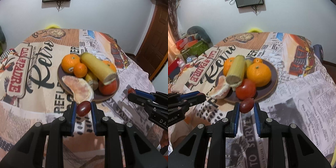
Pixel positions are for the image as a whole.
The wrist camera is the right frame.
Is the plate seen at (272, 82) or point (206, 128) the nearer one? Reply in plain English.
Of point (206, 128) and the plate seen at (272, 82), the one nearer the lens is point (206, 128).

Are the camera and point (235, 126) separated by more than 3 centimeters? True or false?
True.

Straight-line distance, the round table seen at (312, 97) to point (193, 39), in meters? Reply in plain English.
The straight-line distance between the round table seen at (312, 97) and point (193, 39) is 1.750 meters.

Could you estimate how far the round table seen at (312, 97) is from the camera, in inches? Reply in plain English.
The z-distance from the camera to the round table seen at (312, 97) is 6.7 inches.

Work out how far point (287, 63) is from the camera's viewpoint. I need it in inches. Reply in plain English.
In camera coordinates, point (287, 63) has a depth of 10.8 inches.

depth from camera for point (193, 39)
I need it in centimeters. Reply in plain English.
Point (193, 39) lies at roughly 102.5 centimeters from the camera.

